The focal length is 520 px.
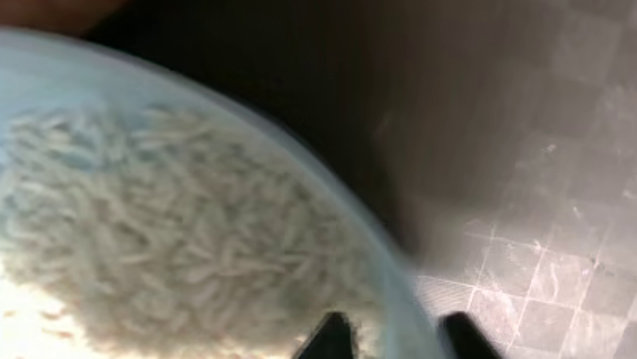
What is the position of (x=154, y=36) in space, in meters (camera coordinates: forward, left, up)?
(0.103, 0.031, 0.027)

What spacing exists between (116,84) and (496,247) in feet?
0.266

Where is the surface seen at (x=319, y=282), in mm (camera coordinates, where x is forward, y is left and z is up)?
(102, -1, -20)

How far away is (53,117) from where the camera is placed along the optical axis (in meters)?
0.096

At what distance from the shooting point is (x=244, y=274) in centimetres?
10.4

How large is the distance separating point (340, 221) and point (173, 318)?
0.128 ft

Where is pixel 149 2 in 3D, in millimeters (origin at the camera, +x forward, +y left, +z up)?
(101, 31, 33)

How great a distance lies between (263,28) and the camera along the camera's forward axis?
3.96 inches

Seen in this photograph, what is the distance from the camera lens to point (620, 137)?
0.327 feet

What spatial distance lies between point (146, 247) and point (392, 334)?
5.0cm

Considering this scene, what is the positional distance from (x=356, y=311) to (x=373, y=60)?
0.049 m

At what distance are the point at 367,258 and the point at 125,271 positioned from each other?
0.046m

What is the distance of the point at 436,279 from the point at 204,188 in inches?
2.09

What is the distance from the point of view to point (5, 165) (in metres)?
0.100

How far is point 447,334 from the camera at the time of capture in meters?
0.087

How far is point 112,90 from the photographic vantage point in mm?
94

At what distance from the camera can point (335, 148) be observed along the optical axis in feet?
0.350

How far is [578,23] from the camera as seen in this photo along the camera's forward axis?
0.094m
